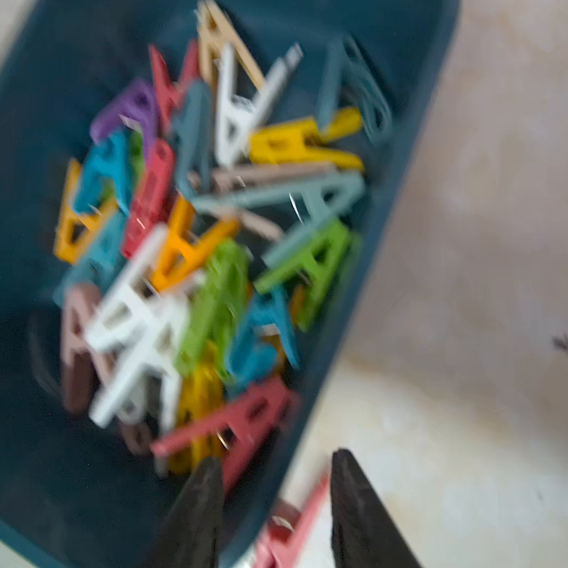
Is the red clothespin at (251, 416)'s center x pixel coordinate greater than the purple clothespin at (132, 112)'s? Return JSON. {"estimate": "yes"}
Treating the image as a 2D array with row 0 at the bottom, is the purple clothespin at (132, 112) in a higher-numbered row than the red clothespin at (251, 416)? Return JSON. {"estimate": "yes"}
If someone said the red clothespin at (251, 416) is to the right of the teal clothespin at (348, 71) in this photo, would they be right? Return JSON. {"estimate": "no"}
A card covers exactly one half of the image, right or left. Which half must it be if the purple clothespin at (132, 112) is hidden? Return JSON. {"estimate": "left"}
